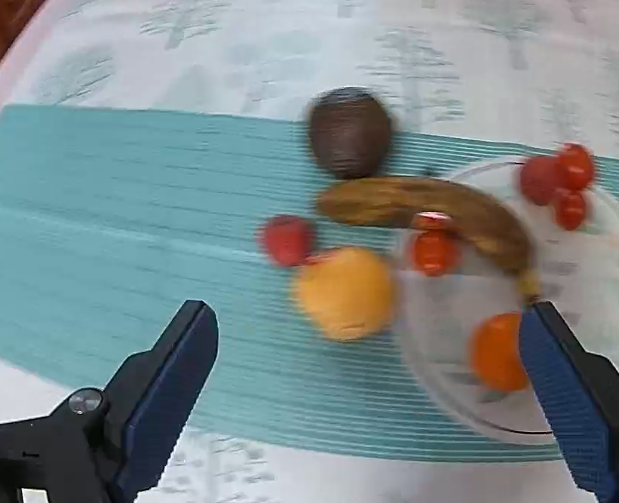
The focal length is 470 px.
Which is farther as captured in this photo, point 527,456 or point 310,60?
point 310,60

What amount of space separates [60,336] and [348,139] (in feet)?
0.782

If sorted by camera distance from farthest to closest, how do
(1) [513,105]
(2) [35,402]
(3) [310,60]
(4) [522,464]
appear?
1. (3) [310,60]
2. (1) [513,105]
3. (2) [35,402]
4. (4) [522,464]

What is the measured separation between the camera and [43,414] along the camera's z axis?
10.52 inches

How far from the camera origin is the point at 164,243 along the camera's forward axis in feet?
1.025

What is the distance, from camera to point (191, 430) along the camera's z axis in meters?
0.261

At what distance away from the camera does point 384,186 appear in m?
0.282

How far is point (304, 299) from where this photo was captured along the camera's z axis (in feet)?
0.821

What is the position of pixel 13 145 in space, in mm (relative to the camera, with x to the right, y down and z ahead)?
(-281, -87, 363)

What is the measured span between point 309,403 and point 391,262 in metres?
0.103

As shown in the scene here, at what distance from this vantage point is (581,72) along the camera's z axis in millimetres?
351

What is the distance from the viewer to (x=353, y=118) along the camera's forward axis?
0.276m

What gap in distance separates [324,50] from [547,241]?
0.805 feet

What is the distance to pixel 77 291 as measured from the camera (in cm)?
30.2

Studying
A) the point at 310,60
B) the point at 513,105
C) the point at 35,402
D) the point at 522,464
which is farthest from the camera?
the point at 310,60

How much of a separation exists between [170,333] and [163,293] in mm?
206

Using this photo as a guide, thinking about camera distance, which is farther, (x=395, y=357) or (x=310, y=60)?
(x=310, y=60)

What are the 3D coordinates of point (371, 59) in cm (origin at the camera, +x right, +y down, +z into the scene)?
(5.1, -16.2, 36.9)

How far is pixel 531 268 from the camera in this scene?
0.270 meters

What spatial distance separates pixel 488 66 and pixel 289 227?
0.769 feet

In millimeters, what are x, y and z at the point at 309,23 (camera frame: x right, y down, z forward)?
(-4, -210, 394)

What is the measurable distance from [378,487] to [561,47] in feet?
1.330

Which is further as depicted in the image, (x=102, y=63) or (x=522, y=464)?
(x=102, y=63)
